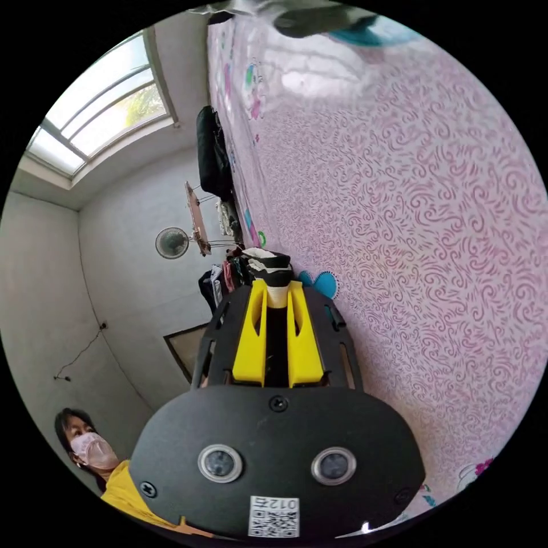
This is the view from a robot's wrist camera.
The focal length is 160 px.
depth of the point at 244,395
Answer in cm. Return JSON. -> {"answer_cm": 4.5}
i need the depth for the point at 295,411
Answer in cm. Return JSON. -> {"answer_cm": 4.1}
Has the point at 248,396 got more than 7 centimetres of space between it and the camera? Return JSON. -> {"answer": false}
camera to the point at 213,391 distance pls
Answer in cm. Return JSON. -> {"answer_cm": 4.5}
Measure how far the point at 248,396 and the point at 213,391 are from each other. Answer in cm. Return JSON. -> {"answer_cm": 1.2}
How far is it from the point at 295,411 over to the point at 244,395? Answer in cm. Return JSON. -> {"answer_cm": 1.8}
